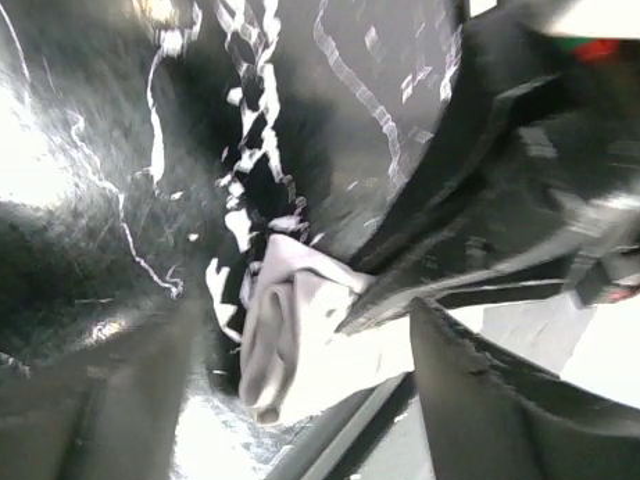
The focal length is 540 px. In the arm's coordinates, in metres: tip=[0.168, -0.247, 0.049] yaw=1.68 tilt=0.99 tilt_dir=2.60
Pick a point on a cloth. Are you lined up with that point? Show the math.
Cloth: pixel (300, 366)
Spot straight below the gripper: (224, 283)
Gap right in the image ≈ 0.013 m
Gap up in the image ≈ -0.025 m
Image right, in the arm's axes = (cos(yaw), sin(yaw)) = (cos(1.68), sin(1.68)) = (-0.109, 0.994)
Image up, in the arm's axes = (-sin(yaw), cos(yaw)) = (-0.994, -0.109)
Move = gap right × image right + gap up × image up = 0.013 × (-0.109, 0.994) + (-0.025) × (-0.994, -0.109) = (0.023, 0.016) m
New position = tip + move = (0.168, -0.247) + (0.023, 0.016) = (0.191, -0.231) m
Distance to move = √(0.023² + 0.016²) = 0.028 m
Lined up (within 0.02 m)? 0.028 ≥ 0.02, so no
